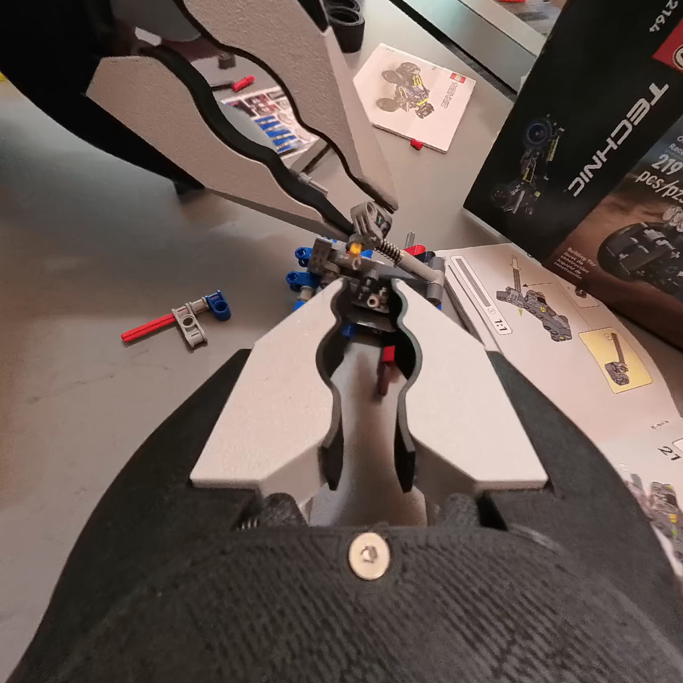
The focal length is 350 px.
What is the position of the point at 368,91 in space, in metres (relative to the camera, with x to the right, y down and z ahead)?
(0.025, -0.224, 0.292)

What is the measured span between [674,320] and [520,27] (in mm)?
461

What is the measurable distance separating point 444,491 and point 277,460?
0.108 feet

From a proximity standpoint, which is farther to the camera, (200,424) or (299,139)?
(299,139)

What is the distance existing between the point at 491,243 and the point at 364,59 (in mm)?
243

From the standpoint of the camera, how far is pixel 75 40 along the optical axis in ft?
0.330

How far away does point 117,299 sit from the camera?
183mm

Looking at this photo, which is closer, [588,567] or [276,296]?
[588,567]

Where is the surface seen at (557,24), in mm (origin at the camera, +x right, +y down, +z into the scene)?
(99, -146, 140)

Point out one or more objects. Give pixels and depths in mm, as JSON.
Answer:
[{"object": "table", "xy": [66, 235], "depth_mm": 196}, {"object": "grey-blue brick assembly", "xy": [335, 257], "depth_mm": 156}, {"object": "spring strut", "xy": [392, 251], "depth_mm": 142}, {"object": "open instruction booklet", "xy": [538, 325], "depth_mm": 196}, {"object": "red axle", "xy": [153, 327], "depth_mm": 174}, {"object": "kit box", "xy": [627, 123], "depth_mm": 145}]

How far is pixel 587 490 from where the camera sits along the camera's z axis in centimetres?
6.1

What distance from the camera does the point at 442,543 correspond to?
53mm

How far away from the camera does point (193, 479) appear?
68mm

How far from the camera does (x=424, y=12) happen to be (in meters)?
0.390

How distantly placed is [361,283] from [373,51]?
1.027 ft

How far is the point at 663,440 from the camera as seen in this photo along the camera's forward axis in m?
0.173

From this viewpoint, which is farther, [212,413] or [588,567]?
[212,413]

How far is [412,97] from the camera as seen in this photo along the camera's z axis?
297 millimetres
